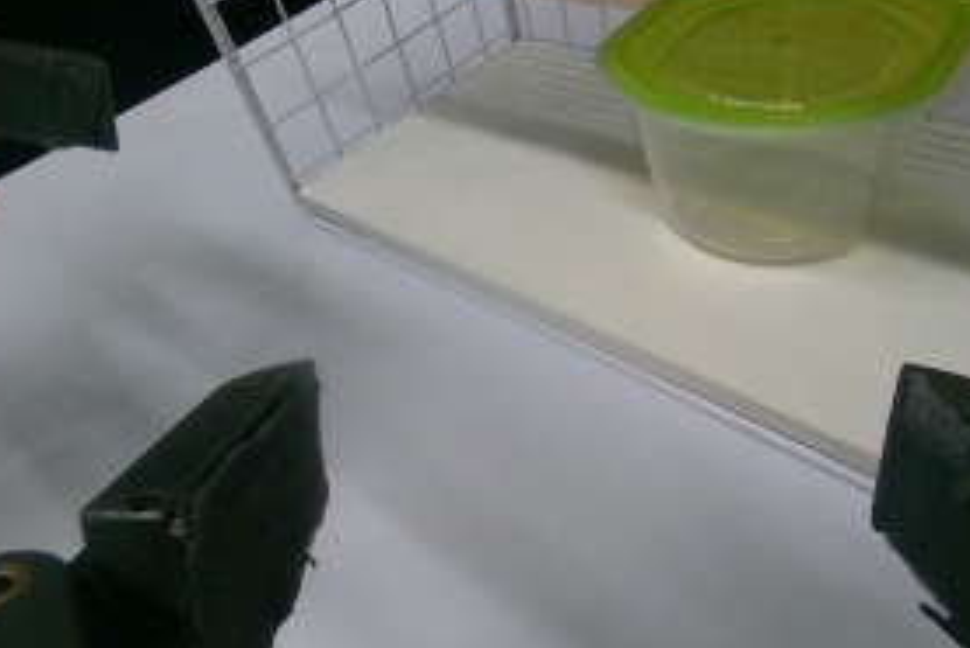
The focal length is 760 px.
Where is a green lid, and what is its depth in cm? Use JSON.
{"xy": [800, 43], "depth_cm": 24.0}
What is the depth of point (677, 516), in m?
0.210
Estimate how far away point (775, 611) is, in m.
0.187
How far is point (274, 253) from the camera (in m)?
0.336
